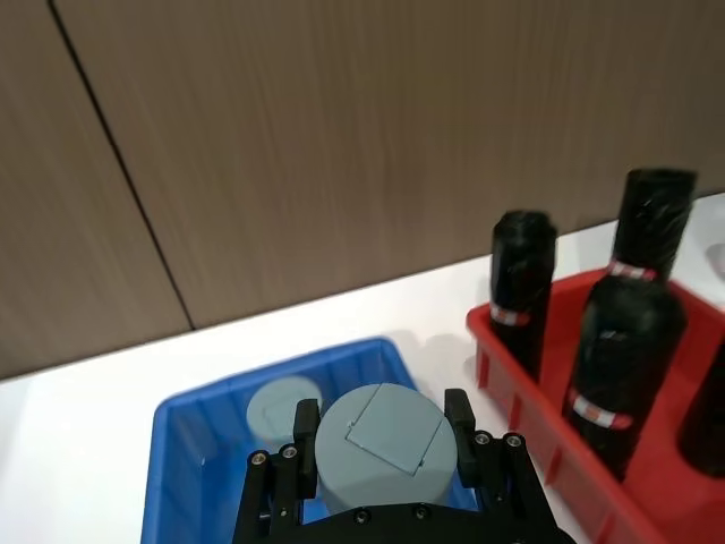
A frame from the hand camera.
- Checking: how far is the point at (258, 252) from my camera right now? Roughly is fine.
- about 46 centimetres
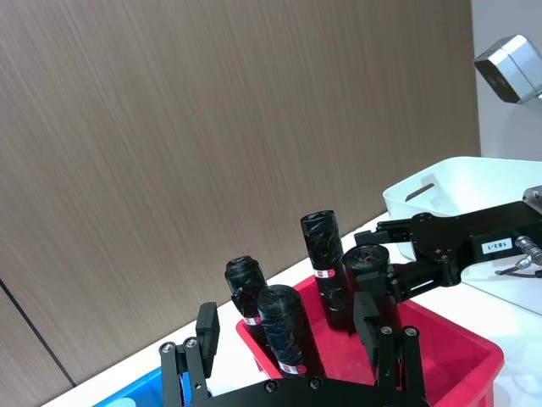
- Checking: how far is the point at (445, 153) from my camera right now? Roughly is fine.
- about 80 centimetres
